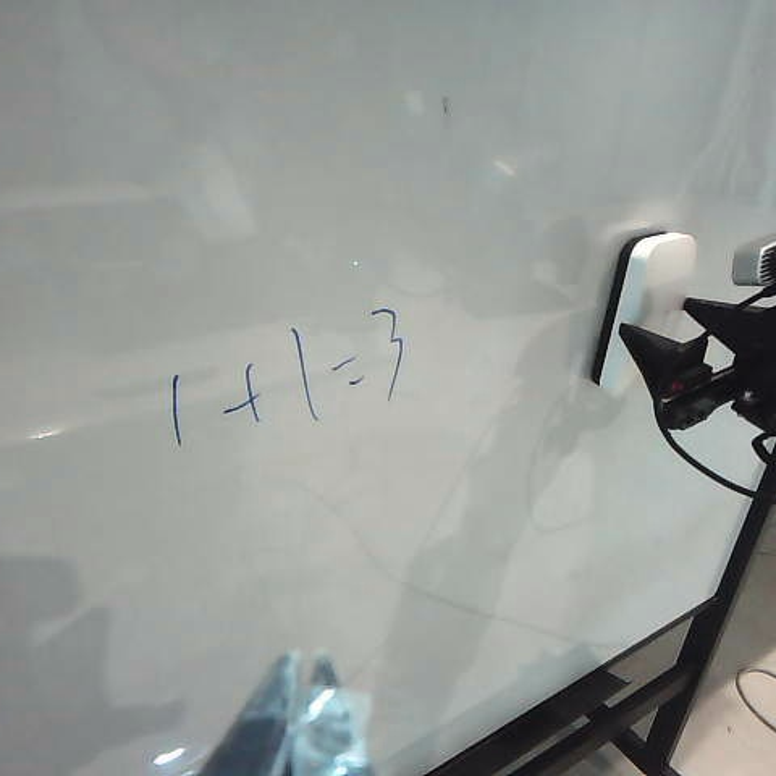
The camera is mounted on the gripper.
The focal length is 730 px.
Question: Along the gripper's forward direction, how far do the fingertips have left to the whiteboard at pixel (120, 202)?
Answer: 9.9 in

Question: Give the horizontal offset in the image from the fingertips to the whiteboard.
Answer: Left: 4.1 in

